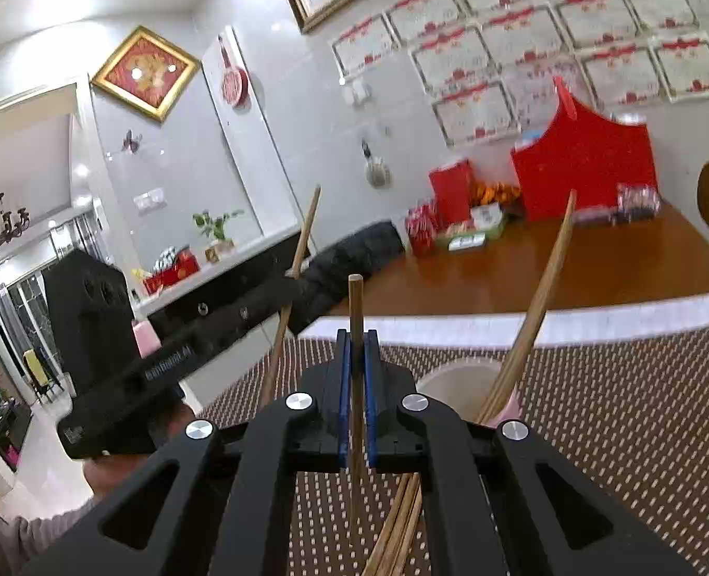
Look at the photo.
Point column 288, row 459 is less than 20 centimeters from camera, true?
Yes
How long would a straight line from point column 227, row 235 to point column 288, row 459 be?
159.8 centimeters
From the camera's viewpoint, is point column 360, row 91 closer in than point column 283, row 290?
No
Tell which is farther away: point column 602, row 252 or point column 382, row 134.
Point column 382, row 134
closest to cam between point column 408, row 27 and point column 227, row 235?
Point column 408, row 27
